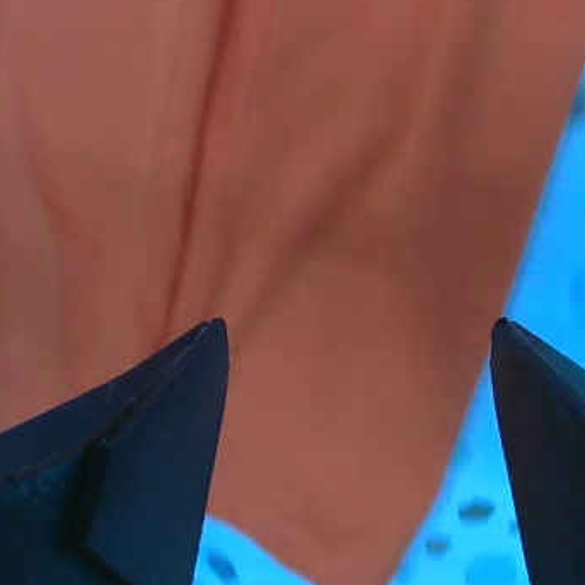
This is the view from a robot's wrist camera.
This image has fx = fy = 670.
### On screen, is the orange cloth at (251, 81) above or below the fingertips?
Above

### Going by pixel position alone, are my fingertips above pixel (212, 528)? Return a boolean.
True

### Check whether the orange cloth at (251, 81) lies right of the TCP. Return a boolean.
False

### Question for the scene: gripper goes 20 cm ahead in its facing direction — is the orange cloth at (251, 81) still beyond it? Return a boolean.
False

